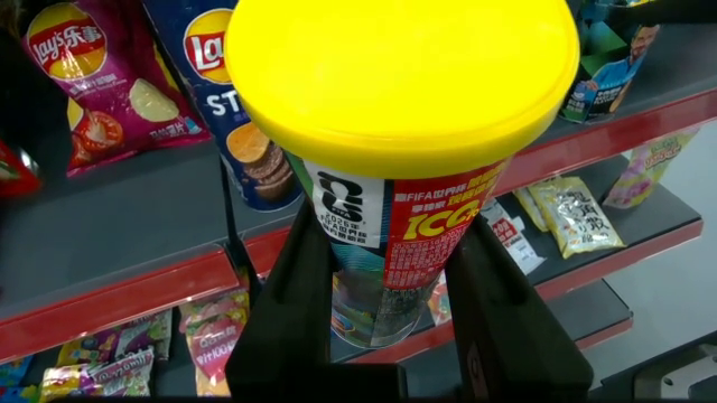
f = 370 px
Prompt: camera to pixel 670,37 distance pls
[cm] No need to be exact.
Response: roughly 47 cm

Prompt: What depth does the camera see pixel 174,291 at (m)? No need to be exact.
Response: roughly 0.32 m

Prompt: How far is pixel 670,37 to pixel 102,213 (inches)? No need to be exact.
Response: roughly 28 in

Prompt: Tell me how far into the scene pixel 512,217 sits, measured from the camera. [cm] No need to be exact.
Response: roughly 79 cm

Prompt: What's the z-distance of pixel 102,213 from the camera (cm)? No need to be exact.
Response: roughly 37 cm

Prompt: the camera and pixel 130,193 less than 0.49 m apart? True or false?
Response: true

